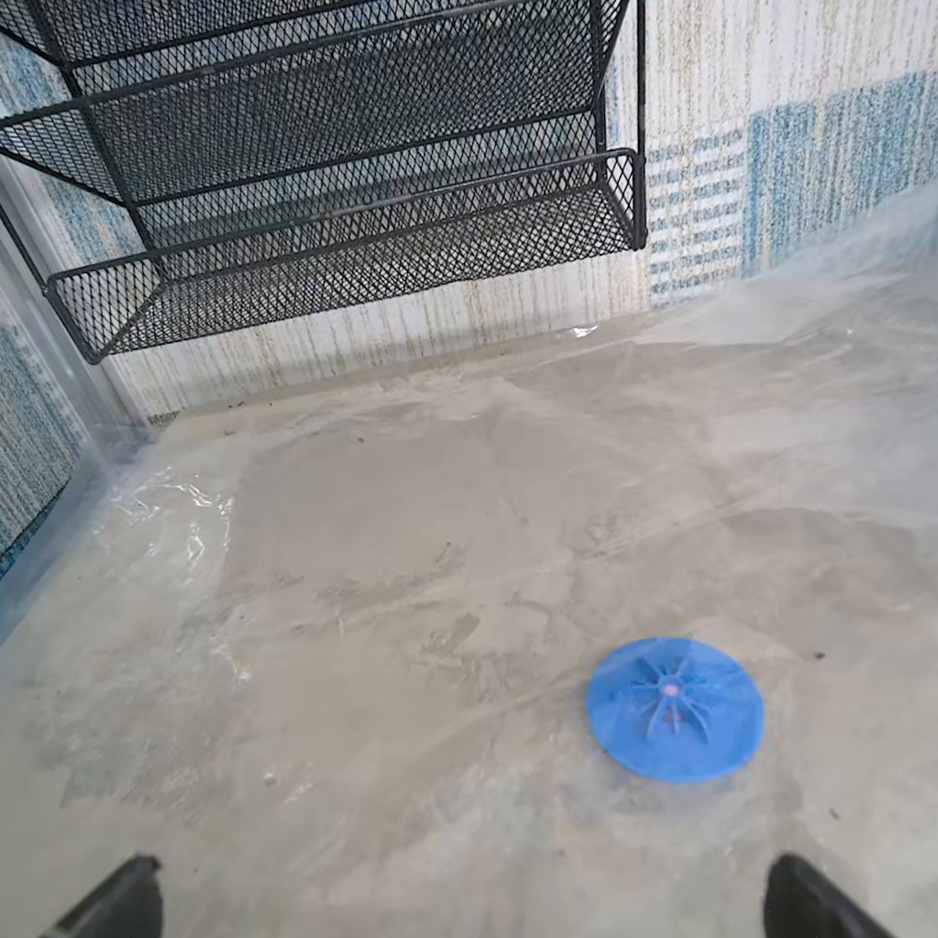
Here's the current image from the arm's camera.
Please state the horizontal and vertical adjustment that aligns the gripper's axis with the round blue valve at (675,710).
0.064 m right, then 0.043 m down

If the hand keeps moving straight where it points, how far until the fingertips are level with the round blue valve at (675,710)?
0.083 m

